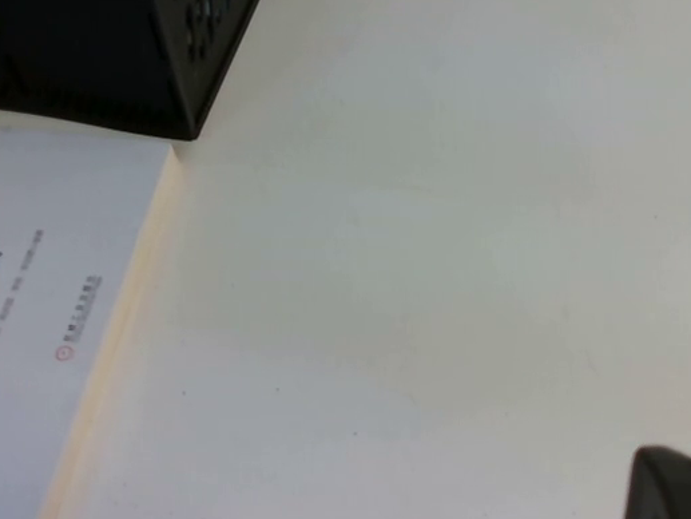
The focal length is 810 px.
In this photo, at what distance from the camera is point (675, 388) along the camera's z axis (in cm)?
33.1

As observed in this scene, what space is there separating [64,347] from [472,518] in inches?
6.84

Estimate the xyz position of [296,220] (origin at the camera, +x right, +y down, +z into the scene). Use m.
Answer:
(-0.023, -0.019, 0.382)

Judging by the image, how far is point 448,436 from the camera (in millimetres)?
322

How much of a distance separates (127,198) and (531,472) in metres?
0.211

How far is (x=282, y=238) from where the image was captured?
0.376 metres

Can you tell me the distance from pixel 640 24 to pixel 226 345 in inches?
11.45

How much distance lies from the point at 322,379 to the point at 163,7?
168mm

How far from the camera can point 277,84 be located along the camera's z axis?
431mm

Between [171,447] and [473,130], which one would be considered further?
[473,130]

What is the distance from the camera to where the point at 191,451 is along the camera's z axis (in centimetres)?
31.9

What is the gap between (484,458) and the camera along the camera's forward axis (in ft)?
1.038

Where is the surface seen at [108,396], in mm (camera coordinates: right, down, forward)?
(-96, 56, 332)

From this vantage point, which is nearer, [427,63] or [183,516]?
[183,516]

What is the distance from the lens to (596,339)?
0.345 metres

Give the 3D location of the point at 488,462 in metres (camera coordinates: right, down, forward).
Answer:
(0.056, 0.080, 0.315)

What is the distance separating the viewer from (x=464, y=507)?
0.305 meters

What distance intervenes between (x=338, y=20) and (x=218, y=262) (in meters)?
0.170

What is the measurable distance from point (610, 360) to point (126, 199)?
223 millimetres

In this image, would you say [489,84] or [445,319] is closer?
[445,319]

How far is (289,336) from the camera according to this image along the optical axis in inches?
13.70
